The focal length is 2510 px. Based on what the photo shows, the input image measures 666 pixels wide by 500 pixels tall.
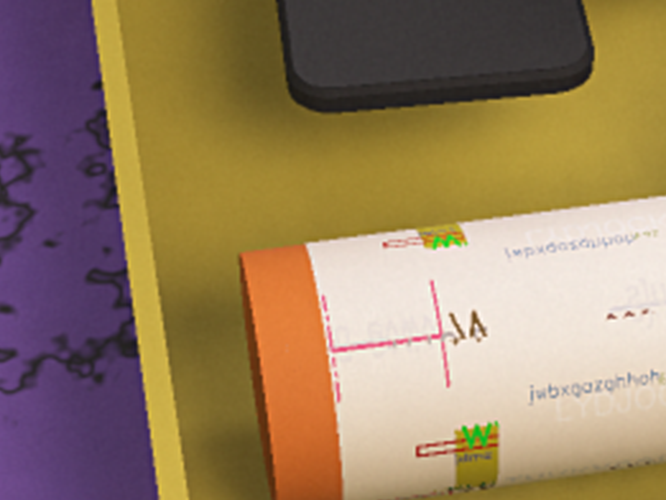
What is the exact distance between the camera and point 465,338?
0.555 m

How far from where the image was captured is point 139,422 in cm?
62.0

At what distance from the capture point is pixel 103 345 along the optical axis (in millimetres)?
637

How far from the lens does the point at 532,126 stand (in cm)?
68.2

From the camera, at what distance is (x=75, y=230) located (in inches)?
26.19
